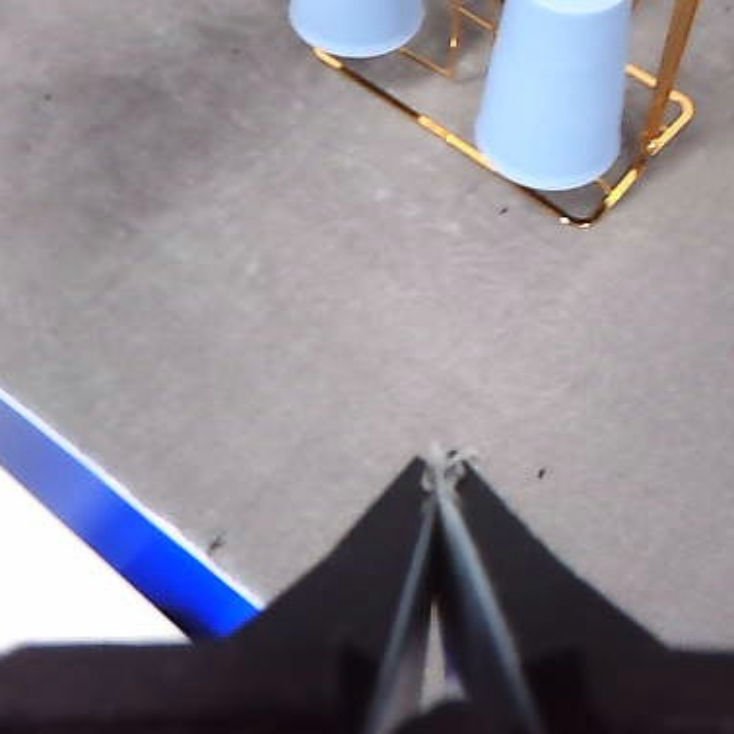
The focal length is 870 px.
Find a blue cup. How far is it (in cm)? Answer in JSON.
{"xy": [554, 92], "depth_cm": 42.7}
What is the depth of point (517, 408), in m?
0.46
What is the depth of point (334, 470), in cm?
43.8
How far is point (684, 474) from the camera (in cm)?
44.1
